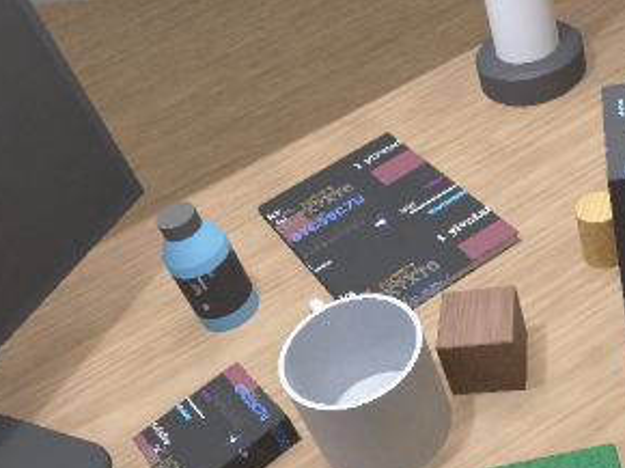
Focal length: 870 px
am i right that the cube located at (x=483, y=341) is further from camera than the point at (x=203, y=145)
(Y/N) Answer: N.
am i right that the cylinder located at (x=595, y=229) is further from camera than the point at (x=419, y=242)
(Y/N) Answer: N.
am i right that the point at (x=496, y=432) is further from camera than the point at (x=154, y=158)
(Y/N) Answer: N.
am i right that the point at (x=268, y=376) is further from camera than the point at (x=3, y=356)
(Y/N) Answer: N.
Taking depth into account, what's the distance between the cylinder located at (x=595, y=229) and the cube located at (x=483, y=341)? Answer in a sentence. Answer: The straight-line distance between the cylinder located at (x=595, y=229) and the cube located at (x=483, y=341) is 127 mm.
